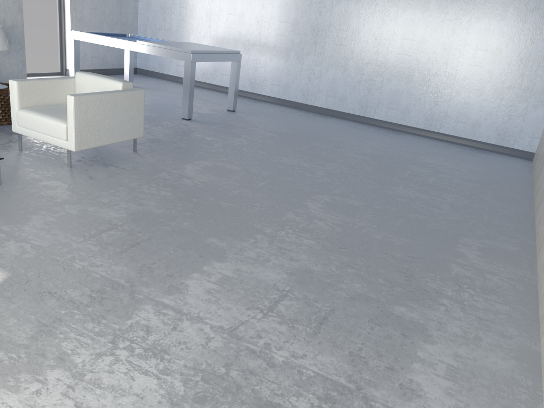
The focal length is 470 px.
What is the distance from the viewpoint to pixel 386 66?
22.9ft

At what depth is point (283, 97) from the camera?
7.89 meters

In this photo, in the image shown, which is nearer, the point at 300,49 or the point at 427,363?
the point at 427,363

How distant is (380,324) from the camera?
2.34m

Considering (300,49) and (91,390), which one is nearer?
(91,390)

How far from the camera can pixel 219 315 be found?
2.24 metres

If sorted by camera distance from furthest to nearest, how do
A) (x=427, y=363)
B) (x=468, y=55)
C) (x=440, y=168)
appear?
(x=468, y=55) → (x=440, y=168) → (x=427, y=363)

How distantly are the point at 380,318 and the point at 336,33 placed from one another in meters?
5.79

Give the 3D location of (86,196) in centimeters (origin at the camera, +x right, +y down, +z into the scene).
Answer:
(-131, -5, 334)

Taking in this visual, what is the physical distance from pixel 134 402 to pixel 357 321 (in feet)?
3.73

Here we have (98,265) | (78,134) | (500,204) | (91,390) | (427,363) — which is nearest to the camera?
(91,390)

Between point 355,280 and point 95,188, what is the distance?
2.03m

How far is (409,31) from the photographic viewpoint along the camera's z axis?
6.72 m

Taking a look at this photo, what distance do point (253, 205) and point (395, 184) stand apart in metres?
1.69

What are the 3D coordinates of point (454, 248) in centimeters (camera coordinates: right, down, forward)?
(129, 31, 334)

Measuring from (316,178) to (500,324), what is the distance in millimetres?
2265

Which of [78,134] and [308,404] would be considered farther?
[78,134]

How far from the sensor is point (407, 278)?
2.83 meters

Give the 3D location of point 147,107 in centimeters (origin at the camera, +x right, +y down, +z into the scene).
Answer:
(-169, -131, 640)

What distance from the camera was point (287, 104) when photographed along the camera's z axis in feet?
25.9

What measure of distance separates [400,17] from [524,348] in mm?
5581

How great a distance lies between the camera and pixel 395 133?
701cm

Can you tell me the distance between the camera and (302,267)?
2.78 m
